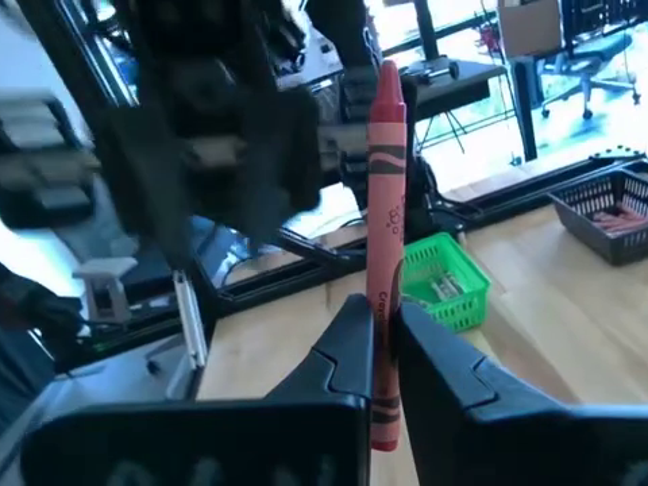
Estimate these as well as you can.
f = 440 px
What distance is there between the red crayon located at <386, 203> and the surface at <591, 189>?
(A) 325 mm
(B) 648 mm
B
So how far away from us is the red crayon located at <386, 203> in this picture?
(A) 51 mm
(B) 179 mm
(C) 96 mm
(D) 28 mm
C
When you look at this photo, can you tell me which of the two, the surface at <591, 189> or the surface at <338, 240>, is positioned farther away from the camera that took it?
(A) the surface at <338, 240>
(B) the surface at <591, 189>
A
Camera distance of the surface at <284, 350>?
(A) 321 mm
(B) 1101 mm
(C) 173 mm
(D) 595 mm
D
